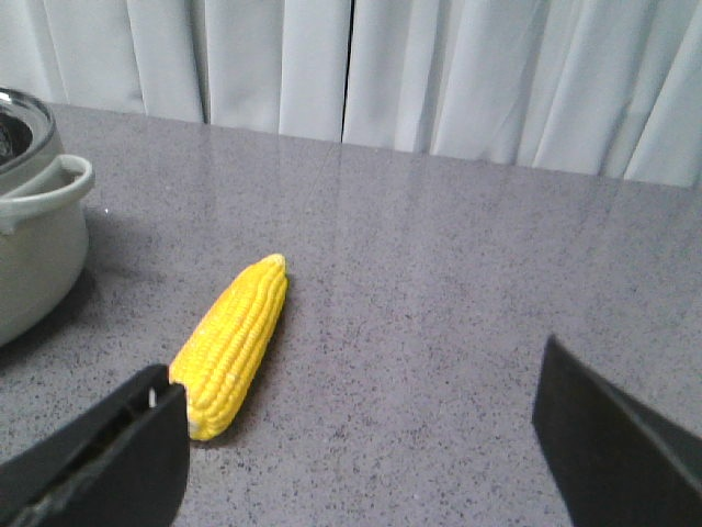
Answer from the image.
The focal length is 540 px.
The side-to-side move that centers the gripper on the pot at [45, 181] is 200 millimetres to the left.
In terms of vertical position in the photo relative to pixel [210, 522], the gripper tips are further up.
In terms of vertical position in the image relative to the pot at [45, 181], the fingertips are further down.
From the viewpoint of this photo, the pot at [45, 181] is 352 millimetres away.
